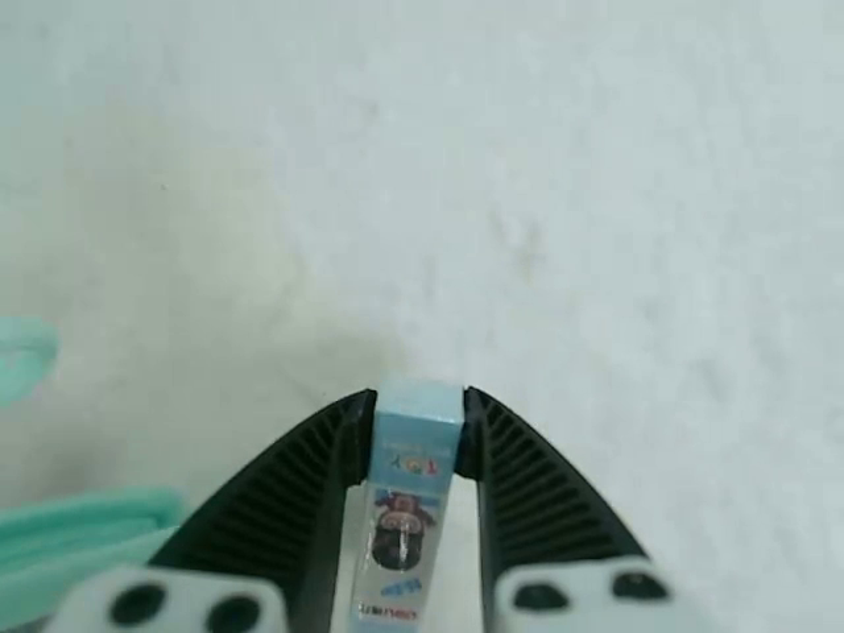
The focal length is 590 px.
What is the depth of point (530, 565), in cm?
8.4
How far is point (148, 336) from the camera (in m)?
0.19
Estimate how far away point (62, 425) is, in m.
0.19
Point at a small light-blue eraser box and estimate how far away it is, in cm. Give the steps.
Position in the image: (409, 474)
Endpoints: (365, 503), (443, 514)
Size in pixels = sqrt((443 - 365)**2 + (514 - 503)**2) = 79 px
Physical size ~ 1.7 cm
Depth = focal length * physical size / size in pixels = 590 * 1.7 / 79 = 12.7 cm
